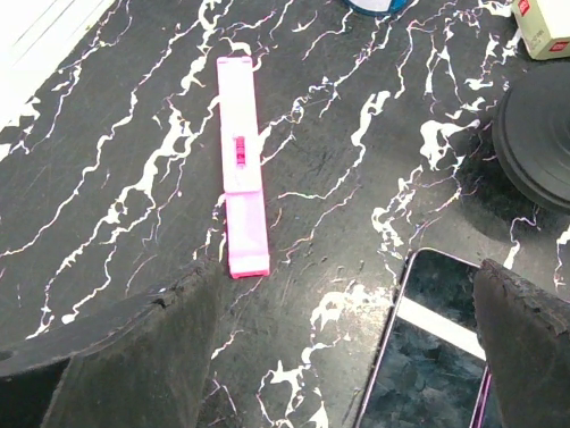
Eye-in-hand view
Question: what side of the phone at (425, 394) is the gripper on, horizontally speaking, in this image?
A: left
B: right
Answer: A

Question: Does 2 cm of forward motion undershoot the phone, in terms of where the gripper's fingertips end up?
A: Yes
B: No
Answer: A

